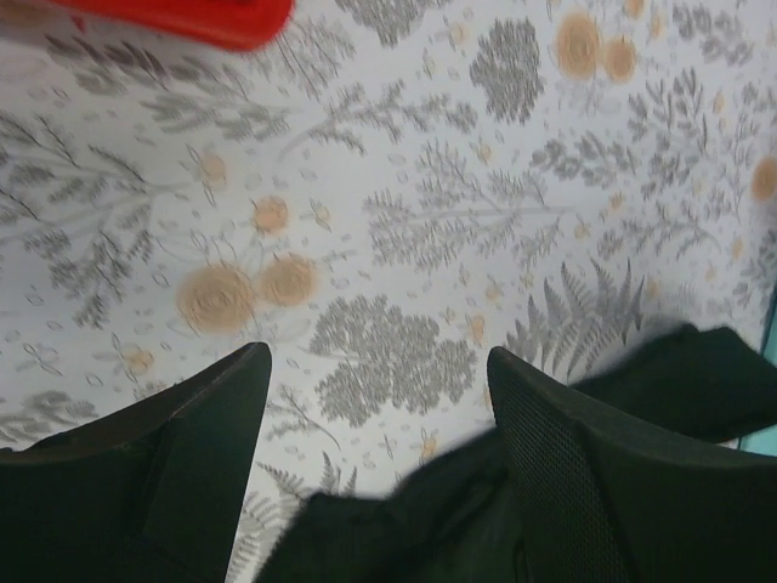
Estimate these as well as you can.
> Taking max over x of the image's centre point and the red plastic bin seen at [236, 24], which would be picked, the object or the centre?
A. the centre B. the object
A
> If the red plastic bin seen at [236, 24] were dragged vertically to the bottom of the photo, would the bottom-left quarter contain it?
A. no B. yes
B
